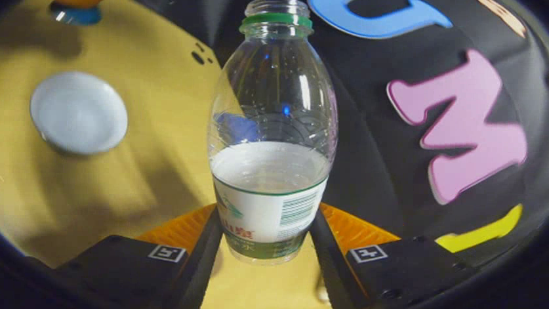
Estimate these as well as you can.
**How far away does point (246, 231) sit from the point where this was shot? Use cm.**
11.2

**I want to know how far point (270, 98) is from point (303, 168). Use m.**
0.036

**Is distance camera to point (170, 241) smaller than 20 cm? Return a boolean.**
True

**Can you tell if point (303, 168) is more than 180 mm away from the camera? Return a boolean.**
False

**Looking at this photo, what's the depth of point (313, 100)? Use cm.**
8.7

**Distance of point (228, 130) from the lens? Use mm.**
90

